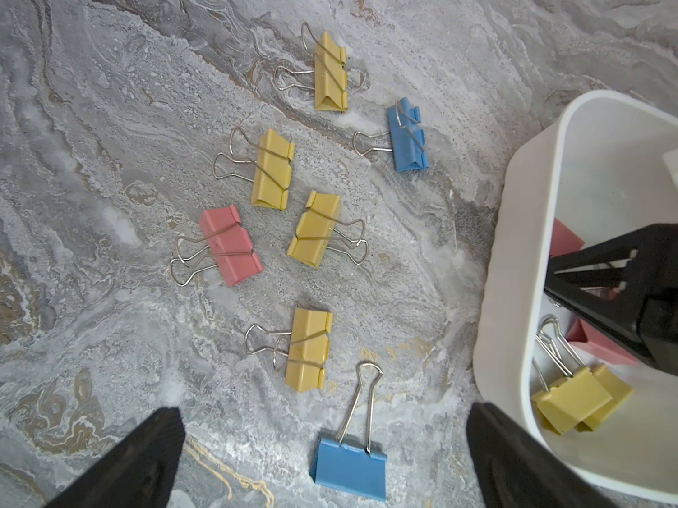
1. Nudging the pink clip seen at column 228, row 240 so it sits further from the image's vertical centre line means moving it which way, left or right?
left
2. Viewed from the camera, which direction does the pink clip seen at column 228, row 240 move if it trades places with the blue clip seen at column 403, row 114: right or left?
right
3. If the arm jogs its gripper a bit to the right in the camera image, does that move it away from or toward the blue clip seen at column 403, row 114?
toward
